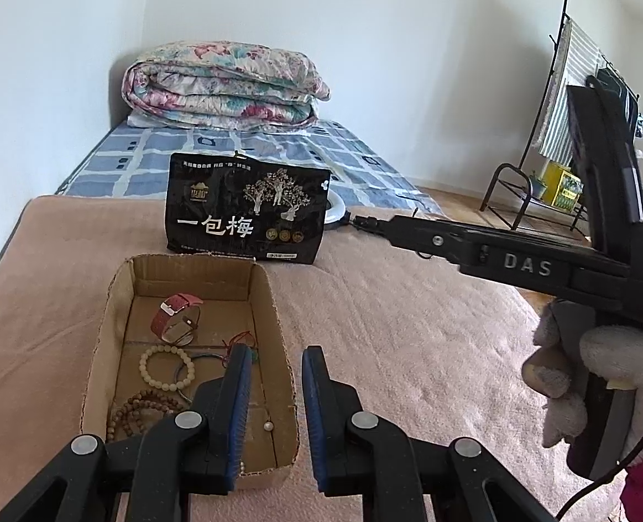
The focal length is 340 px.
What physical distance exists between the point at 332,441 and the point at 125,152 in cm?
99.2

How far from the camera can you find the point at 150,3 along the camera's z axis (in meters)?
1.080

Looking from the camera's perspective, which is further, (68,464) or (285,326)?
(285,326)

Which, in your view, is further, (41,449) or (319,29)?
(319,29)

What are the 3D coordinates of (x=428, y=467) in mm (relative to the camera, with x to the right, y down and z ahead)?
(26, 47, 66)

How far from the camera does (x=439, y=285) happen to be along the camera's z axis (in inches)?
23.52

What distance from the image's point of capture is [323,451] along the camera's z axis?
7.1 centimetres

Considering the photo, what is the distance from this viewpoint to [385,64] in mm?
1615

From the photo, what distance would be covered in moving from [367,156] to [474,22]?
1354 millimetres

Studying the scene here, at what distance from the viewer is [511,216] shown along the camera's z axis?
6.930ft

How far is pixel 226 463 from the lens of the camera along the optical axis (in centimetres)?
6.7

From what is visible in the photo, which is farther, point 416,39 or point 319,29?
point 416,39

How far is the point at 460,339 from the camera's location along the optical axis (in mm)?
485

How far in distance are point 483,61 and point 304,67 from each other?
1410mm

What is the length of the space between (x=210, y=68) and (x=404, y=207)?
769mm

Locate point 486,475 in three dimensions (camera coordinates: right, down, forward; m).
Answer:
(0.039, 0.046, 0.058)

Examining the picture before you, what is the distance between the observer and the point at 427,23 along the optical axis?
4.960 feet

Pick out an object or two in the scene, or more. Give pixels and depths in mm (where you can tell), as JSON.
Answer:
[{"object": "cream bead bracelet", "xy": [163, 359]}, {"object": "folded floral quilt", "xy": [226, 86], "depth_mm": 1047}, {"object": "red-strapped watch", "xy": [179, 307], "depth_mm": 318}, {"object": "open cardboard box", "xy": [268, 309], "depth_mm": 367}, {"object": "brown bead string", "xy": [135, 408]}, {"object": "clothes rack", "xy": [556, 72]}]
